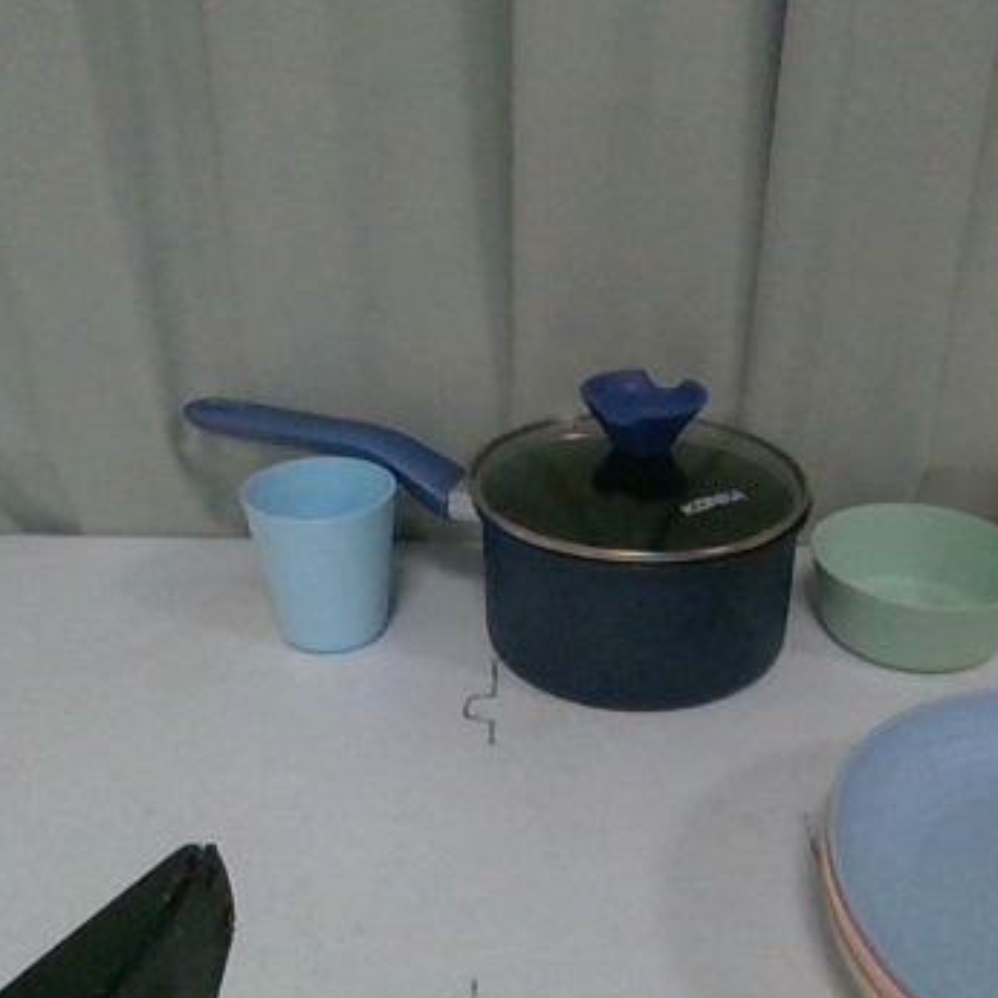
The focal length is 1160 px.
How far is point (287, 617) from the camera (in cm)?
59.0
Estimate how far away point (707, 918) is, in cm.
44.1
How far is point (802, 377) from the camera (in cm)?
62.4
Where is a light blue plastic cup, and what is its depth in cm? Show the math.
Position in the image: (331, 579)
Endpoints: (318, 458), (318, 652)
Size in the image = 652 − 458 = 194 px
True size ≈ 10.1 cm
Distance = focal length × true size ÷ size in the image = 1160 × 10.1 ÷ 194 = 60.4 cm
